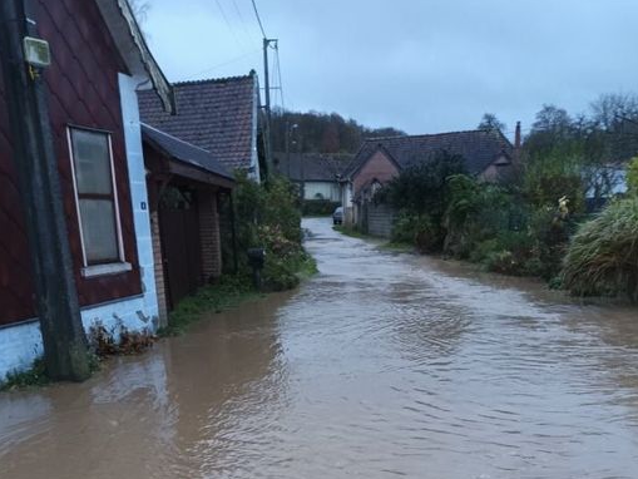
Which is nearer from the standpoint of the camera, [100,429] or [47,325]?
[100,429]

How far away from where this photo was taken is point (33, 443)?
14.8 ft

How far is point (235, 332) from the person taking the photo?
343 inches

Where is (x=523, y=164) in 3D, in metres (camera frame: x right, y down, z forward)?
(7.48, -2.73, 21.62)

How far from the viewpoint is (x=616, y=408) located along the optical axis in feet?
16.3

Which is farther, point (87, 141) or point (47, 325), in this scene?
point (87, 141)

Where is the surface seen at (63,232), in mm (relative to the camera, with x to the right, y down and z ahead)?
(-2598, -70, 5962)

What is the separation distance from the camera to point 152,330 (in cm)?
818

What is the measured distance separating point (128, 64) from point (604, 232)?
8132 mm

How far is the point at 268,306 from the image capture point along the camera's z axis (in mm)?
11071

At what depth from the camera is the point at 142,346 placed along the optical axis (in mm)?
7494

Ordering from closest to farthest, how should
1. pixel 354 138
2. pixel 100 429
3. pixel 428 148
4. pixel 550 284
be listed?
pixel 100 429 → pixel 550 284 → pixel 428 148 → pixel 354 138

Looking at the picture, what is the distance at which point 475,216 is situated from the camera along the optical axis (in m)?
19.8

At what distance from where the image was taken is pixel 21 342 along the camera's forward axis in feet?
19.8

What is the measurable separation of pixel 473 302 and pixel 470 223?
9.33 metres

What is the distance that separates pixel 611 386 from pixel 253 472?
359 centimetres

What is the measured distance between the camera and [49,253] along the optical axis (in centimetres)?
582

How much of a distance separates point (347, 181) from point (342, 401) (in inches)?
1778

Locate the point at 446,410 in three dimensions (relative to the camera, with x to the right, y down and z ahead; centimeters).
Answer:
(109, 146, 503)

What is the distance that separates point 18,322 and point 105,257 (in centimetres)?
162

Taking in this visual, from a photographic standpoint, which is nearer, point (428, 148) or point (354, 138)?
point (428, 148)

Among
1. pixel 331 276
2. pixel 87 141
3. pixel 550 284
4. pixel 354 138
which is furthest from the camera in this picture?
pixel 354 138

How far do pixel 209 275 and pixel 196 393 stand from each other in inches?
304
